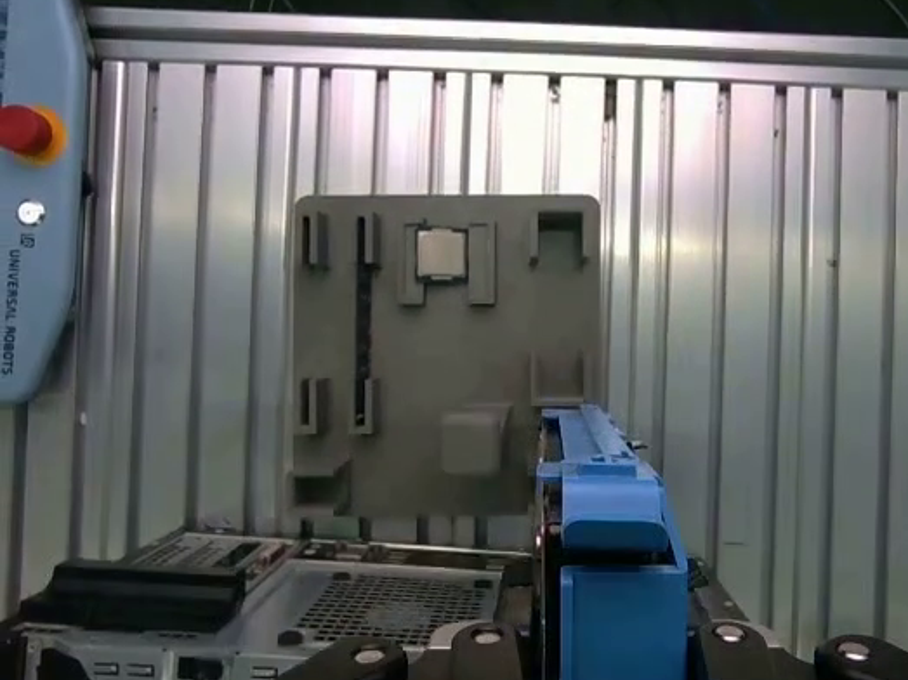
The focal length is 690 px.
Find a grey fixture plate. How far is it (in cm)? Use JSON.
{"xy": [443, 353], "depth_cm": 46.8}
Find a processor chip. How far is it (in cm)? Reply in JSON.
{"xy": [438, 254], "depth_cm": 46.0}
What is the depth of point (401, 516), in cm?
46.4
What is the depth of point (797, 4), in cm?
132.3
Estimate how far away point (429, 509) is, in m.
0.464
